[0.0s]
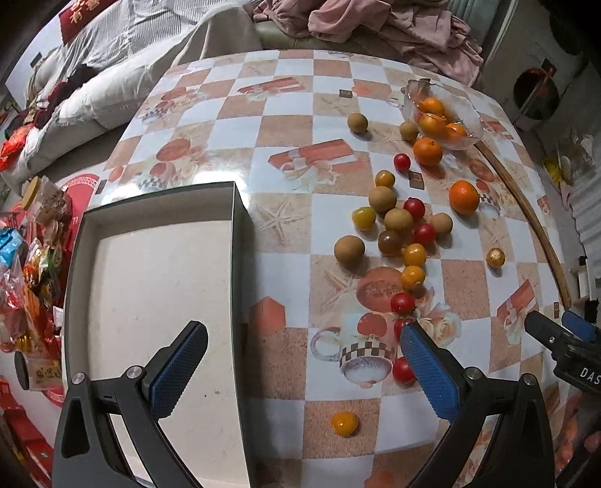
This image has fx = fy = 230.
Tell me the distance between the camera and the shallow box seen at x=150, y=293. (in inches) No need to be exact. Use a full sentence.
The picture puts the shallow box seen at x=150, y=293 at a depth of 7 inches.

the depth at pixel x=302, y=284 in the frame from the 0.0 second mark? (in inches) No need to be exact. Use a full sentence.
The depth of pixel x=302, y=284 in the frame from the 0.0 second mark is 8 inches.

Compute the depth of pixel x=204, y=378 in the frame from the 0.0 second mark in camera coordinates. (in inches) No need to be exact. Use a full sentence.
Pixel x=204, y=378 in the frame from the 0.0 second mark lies at roughly 7 inches from the camera.

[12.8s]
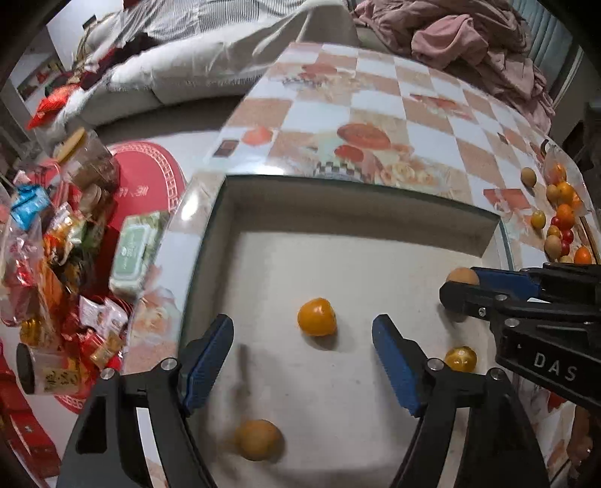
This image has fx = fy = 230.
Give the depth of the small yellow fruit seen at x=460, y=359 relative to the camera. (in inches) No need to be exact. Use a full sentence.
In this image, the depth of the small yellow fruit seen at x=460, y=359 is roughly 4 inches.

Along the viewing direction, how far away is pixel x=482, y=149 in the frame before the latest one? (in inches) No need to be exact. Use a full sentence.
Measured from the camera, pixel x=482, y=149 in the frame before the latest one is 10 inches away.

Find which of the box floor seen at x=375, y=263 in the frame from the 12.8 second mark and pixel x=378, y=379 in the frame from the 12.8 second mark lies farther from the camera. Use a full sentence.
Of the two, the box floor seen at x=375, y=263 in the frame from the 12.8 second mark and pixel x=378, y=379 in the frame from the 12.8 second mark, the farther is the box floor seen at x=375, y=263 in the frame from the 12.8 second mark.

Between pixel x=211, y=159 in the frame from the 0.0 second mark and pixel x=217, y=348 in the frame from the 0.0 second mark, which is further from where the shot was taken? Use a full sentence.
Of pixel x=217, y=348 in the frame from the 0.0 second mark and pixel x=211, y=159 in the frame from the 0.0 second mark, the one with the larger depth is pixel x=211, y=159 in the frame from the 0.0 second mark.

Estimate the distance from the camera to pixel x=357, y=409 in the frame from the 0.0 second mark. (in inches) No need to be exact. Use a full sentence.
Pixel x=357, y=409 in the frame from the 0.0 second mark is at a depth of 6 inches.

